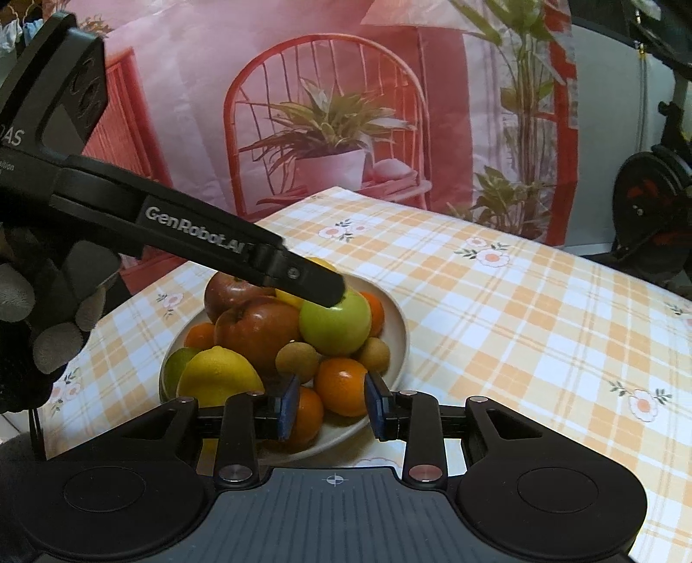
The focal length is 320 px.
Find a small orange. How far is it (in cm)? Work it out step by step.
Position in the image: (340, 380)
Opposite edges: (339, 414), (340, 357)
Size in the image = √((340 - 339)² + (414 - 357)²) = 57 px
Real size ≈ 3.6 cm
Depth = focal length · real size / size in the image = 320 · 3.6 / 57 = 20.2 cm
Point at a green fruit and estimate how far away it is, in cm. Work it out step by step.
Position in the image: (337, 331)
Opposite edges: (302, 336), (371, 314)
Size in the image = √((371 - 302)² + (336 - 314)²) = 72 px
Real size ≈ 4.7 cm
Depth = focal length · real size / size in the image = 320 · 4.7 / 72 = 20.9 cm
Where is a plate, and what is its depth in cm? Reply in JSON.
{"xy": [397, 337], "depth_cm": 23.3}
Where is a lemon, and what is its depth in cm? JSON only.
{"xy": [217, 374], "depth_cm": 17.0}
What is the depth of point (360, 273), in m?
0.349
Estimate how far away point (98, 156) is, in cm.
47.7
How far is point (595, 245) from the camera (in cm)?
110.3
